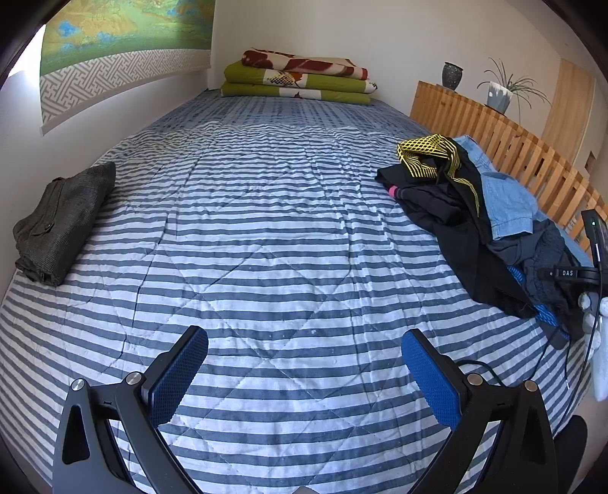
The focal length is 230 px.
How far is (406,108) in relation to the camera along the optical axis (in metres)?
1.395

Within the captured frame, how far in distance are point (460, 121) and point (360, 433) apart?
1212mm

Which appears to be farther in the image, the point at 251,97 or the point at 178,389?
the point at 251,97

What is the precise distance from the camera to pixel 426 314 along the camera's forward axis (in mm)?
258

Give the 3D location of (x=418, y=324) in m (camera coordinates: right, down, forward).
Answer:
(0.136, 0.079, 0.249)

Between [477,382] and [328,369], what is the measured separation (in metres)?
0.168

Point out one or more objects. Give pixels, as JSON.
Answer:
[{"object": "wooden slatted rail", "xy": [513, 148]}, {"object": "vase", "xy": [452, 76]}, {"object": "wall hanging", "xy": [114, 49]}, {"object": "potted plant", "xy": [502, 95]}]

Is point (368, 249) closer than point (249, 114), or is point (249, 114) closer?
point (368, 249)

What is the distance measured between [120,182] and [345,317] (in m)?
0.539

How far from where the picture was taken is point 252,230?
1.063 feet

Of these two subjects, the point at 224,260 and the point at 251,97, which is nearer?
the point at 224,260

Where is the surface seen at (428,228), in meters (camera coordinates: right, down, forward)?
(0.210, -0.049, 0.358)

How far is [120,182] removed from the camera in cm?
39.4

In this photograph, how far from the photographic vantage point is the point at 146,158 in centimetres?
46.9

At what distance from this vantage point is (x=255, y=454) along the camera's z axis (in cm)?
14.9

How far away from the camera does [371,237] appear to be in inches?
13.28

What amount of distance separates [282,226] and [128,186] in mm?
362

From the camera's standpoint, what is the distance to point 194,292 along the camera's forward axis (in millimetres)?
252
